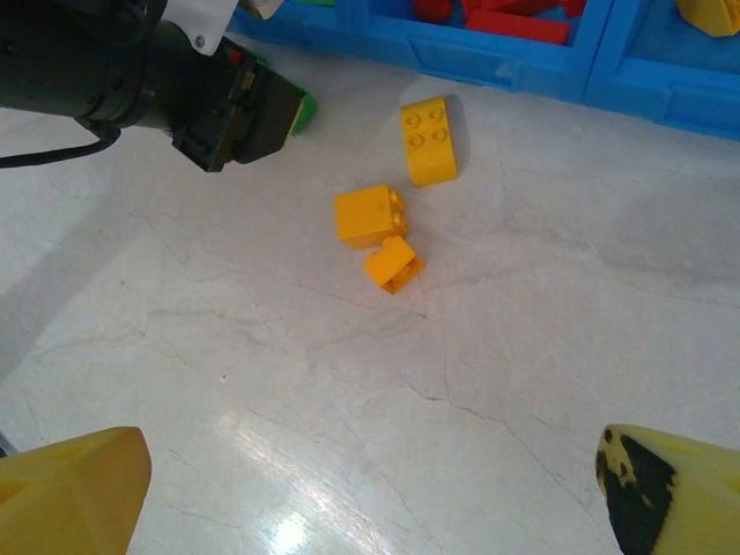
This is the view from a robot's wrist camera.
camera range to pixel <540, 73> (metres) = 0.260
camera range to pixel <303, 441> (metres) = 0.317
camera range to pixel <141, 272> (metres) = 0.391
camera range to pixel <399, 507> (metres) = 0.288
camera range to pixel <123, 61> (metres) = 0.206
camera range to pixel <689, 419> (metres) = 0.248
